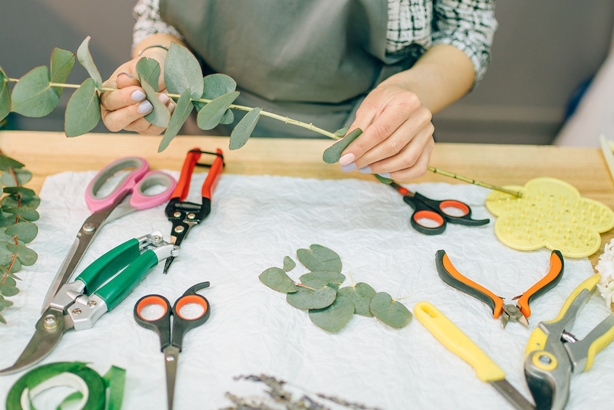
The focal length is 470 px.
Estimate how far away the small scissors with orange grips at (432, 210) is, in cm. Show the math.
Opposite edges: (400, 194), (489, 220)
Real size parallel to the image plane ≈ 14.4 cm
Size in pixels = sqrt((489 - 400)^2 + (220 - 194)^2) = 93 px
Distance from the camera = focal length * real size / size in pixels = 470 * 14.4 / 93 = 72.8 cm
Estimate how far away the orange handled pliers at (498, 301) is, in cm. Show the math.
Opposite edges: (437, 271), (563, 271)
Real size parallel to the image plane ≈ 16.0 cm
Size in pixels = 563 - 437 = 126 px
Distance from the camera = focal length * real size / size in pixels = 470 * 16.0 / 126 = 59.7 cm
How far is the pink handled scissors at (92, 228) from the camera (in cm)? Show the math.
Opposite edges: (42, 304), (176, 182)
Real size parallel to the image plane ≈ 28.5 cm
Size in pixels = sqrt((176 - 42)^2 + (304 - 182)^2) = 181 px
Distance from the camera = focal length * real size / size in pixels = 470 * 28.5 / 181 = 74.0 cm
